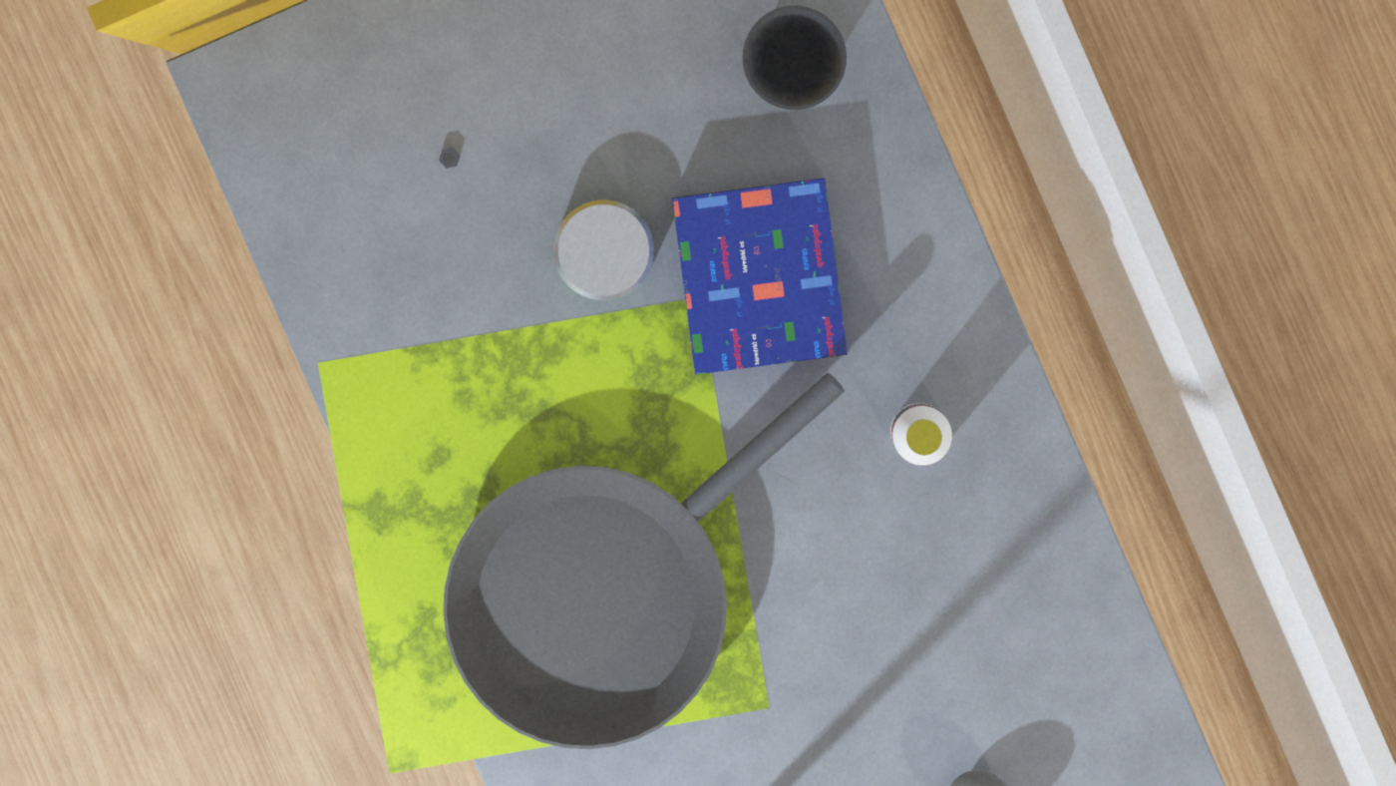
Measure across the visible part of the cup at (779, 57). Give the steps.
True size ≈ 8.6 cm
Edge pixels: (743, 57), (846, 57)
Apparent size = 846 - 743 = 103 px
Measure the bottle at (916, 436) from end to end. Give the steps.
True size ≈ 4.7 cm
Edge pixels: (900, 453), (941, 413)
Apparent size = √((941 - 900)² + (453 - 413)²) = 57 px
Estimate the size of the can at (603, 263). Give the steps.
True size ≈ 8.4 cm
Edge pixels: (603, 199), (603, 299)
Apparent size = 299 - 199 = 100 px
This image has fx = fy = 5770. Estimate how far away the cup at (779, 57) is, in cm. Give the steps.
Depth = focal length × true size / apparent size = 5770 × 8.6 / 103 = 481.8 cm
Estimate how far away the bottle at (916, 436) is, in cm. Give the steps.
Depth = focal length × true size / apparent size = 5770 × 4.7 / 57 = 475.8 cm
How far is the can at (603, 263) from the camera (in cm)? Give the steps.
Depth = focal length × true size / apparent size = 5770 × 8.4 / 100 = 484.7 cm
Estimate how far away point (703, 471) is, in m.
4.915
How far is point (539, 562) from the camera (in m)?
4.914
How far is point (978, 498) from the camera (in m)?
4.915
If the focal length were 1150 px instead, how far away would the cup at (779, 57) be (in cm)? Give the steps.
Depth = focal length × true size / apparent size = 1150 × 8.6 / 103 = 96.0 cm
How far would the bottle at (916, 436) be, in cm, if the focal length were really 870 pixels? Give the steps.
Depth = focal length × true size / apparent size = 870 × 4.7 / 57 = 71.7 cm
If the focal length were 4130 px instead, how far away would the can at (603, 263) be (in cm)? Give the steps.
Depth = focal length × true size / apparent size = 4130 × 8.4 / 100 = 346.9 cm
